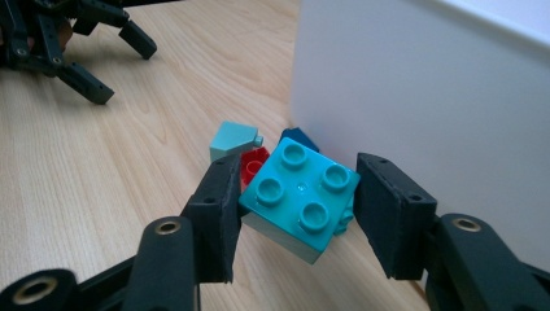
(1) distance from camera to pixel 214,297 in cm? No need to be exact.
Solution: 16 cm
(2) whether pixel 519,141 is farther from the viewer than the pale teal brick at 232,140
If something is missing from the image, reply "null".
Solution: nope
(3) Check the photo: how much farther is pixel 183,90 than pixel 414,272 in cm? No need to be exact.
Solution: 23 cm
